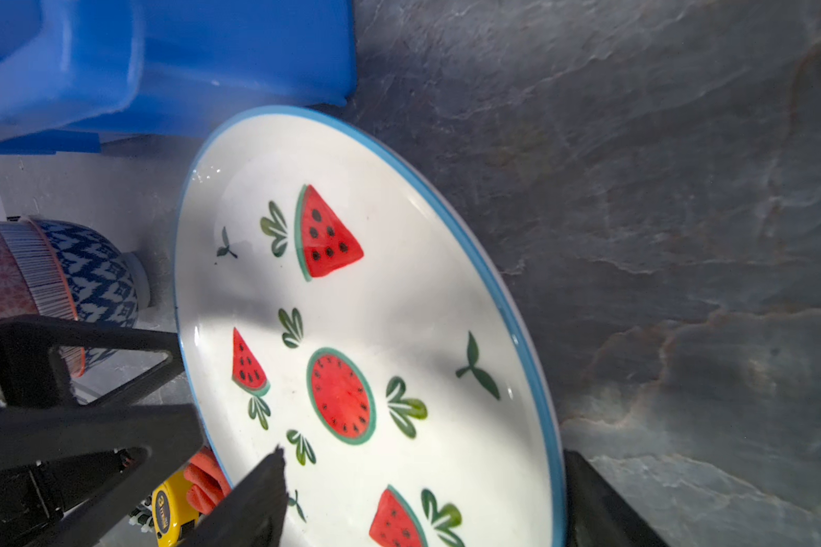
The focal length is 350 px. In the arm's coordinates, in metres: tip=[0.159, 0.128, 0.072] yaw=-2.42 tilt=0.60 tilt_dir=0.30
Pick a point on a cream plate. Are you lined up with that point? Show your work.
Cream plate: at (360, 356)
Spot straight below the gripper: (460, 416)
Error right in the image ≈ -0.045 m
Error up in the image ≈ 0.008 m
Image right, in the arm's axes = (cos(yaw), sin(yaw)) = (cos(-2.42), sin(-2.42)) = (-0.751, -0.661)
Image up, in the arm's axes = (-sin(yaw), cos(yaw)) = (0.661, -0.751)
Move = error right * image right + error up * image up = -0.045 * (-0.751, -0.661) + 0.008 * (0.661, -0.751) = (0.039, 0.024) m
Goal = tip + move = (0.159, 0.128) + (0.039, 0.024) = (0.198, 0.152) m
Length of the move = sqrt(0.039^2 + 0.024^2) = 0.046 m
Lined up (within 0.02 m)? 0.046 >= 0.02, so no
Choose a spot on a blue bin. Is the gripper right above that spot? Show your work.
Blue bin: at (54, 58)
Spot straight below the gripper: (460, 416)
Error right in the image ≈ -0.061 m
Error up in the image ≈ 0.094 m
Image right, in the arm's axes = (cos(yaw), sin(yaw)) = (cos(-2.42), sin(-2.42)) = (-0.751, -0.661)
Image up, in the arm's axes = (-sin(yaw), cos(yaw)) = (0.661, -0.751)
Move = error right * image right + error up * image up = -0.061 * (-0.751, -0.661) + 0.094 * (0.661, -0.751) = (0.108, -0.030) m
Goal = tip + move = (0.159, 0.128) + (0.108, -0.030) = (0.267, 0.098) m
Length of the move = sqrt(0.108^2 + (-0.030)^2) = 0.112 m
Lined up (within 0.02 m)? 0.112 >= 0.02, so no
